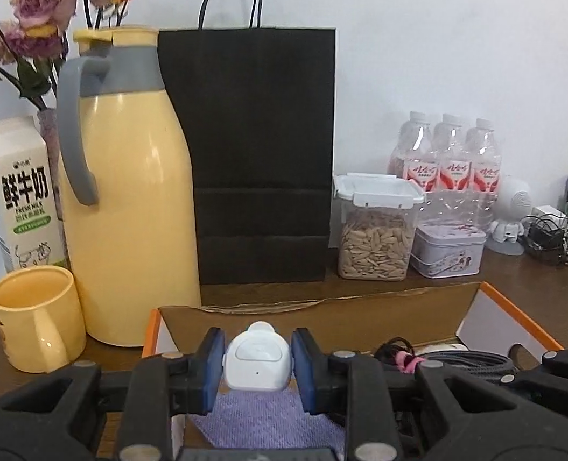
How far is the point at (193, 45) from where the picture was taken, in millimetres? No need to be exact. Answer in JSON.
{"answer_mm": 443}
What's the camera depth reading for the point at (504, 76), in millimetres? No need to be exact. Answer in JSON.
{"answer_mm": 601}
Which is at a greater distance from the camera, the point at (387, 137) or the point at (318, 150)? Answer in JSON.
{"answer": "point at (387, 137)"}
If I'm looking through this camera, how far away is the point at (469, 4), in millimetres? No need to be exact. Answer in JSON.
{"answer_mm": 549}
